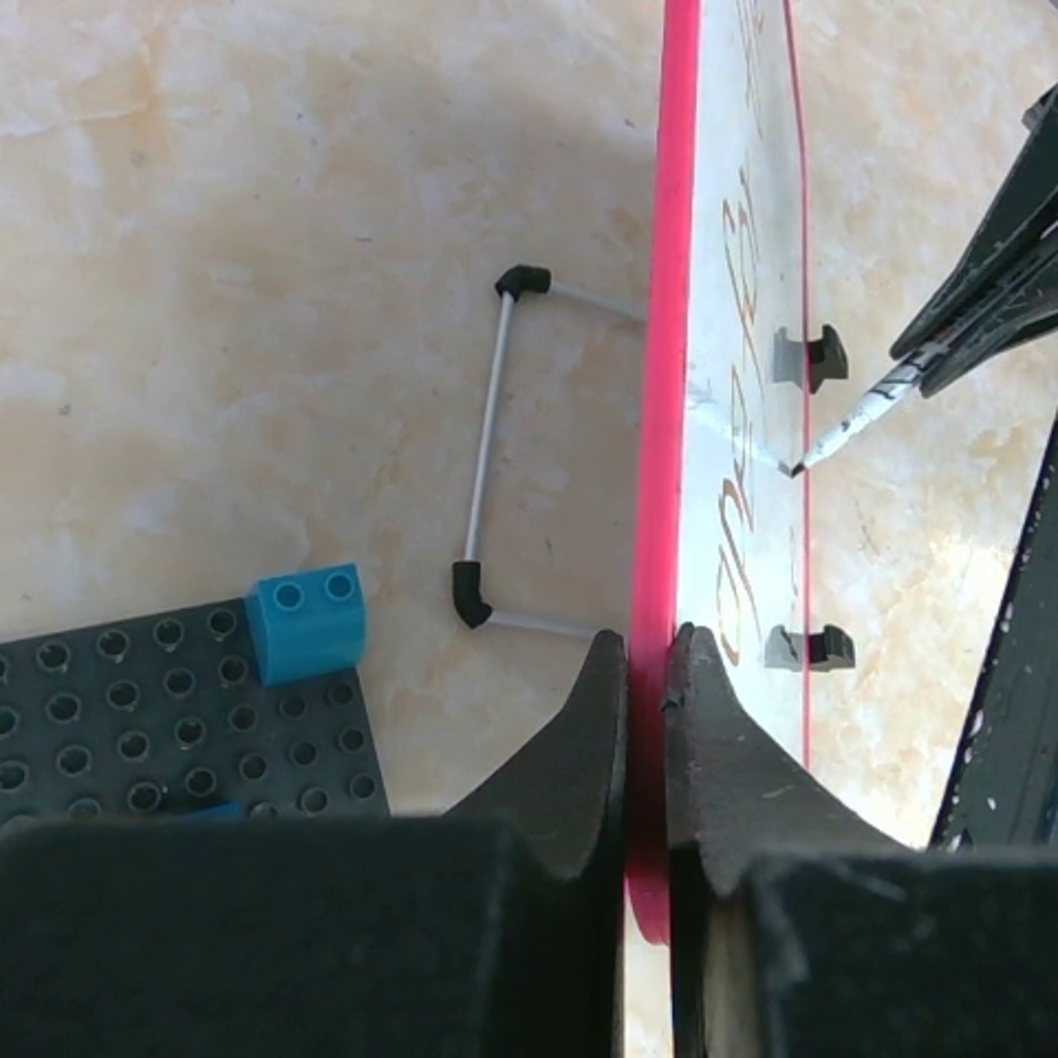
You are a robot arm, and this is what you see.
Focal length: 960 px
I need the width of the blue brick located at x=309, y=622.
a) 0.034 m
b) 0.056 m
a
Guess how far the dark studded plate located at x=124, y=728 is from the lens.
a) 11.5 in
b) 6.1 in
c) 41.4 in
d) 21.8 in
a
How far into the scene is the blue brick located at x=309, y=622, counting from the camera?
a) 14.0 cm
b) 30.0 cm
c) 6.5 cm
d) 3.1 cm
b
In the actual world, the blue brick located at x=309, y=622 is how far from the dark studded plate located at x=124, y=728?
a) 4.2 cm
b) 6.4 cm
b
